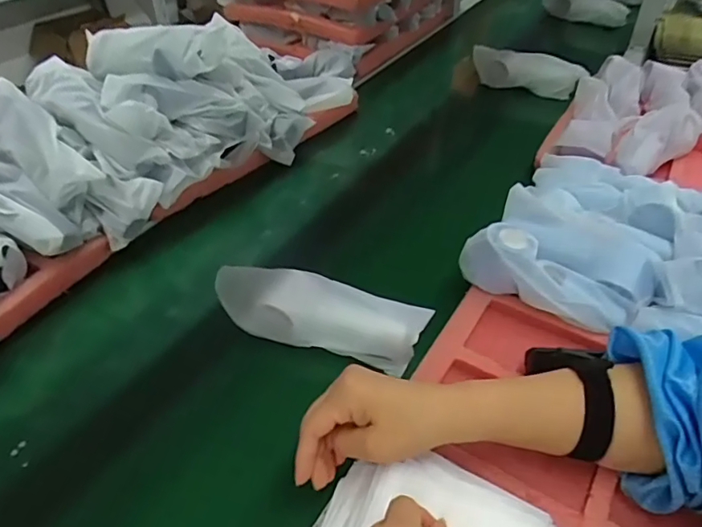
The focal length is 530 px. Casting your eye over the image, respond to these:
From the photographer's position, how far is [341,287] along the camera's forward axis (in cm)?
53.2

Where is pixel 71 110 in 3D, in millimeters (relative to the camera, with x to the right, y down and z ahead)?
(-340, -186, 644)

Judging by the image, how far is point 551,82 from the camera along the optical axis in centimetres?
96.3

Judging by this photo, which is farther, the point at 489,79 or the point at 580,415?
the point at 489,79

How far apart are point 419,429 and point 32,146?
20.74 inches

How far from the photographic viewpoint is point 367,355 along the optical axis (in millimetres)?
512

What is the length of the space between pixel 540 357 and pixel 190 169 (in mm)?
481

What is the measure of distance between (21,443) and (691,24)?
139.9cm

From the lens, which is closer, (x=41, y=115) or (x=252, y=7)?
(x=41, y=115)

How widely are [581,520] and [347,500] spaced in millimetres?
172

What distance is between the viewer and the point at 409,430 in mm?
378

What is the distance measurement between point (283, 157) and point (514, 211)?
0.362 metres

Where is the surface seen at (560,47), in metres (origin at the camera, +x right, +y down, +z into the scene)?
(0.513, -0.528, 1.297)

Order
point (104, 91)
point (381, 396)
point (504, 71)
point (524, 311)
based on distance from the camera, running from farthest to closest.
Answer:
1. point (504, 71)
2. point (104, 91)
3. point (524, 311)
4. point (381, 396)

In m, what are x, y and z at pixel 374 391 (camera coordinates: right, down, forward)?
(0.017, 0.091, 0.377)

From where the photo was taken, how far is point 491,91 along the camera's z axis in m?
1.033

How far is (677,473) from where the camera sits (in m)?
0.355

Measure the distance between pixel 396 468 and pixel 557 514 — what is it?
129 millimetres

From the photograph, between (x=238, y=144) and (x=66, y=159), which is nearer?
(x=66, y=159)

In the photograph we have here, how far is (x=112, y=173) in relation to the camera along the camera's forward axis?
644 millimetres

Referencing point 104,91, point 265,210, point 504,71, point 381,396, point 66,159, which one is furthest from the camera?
point 504,71

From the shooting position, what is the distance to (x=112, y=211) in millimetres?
626

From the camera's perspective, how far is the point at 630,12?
1.406 meters
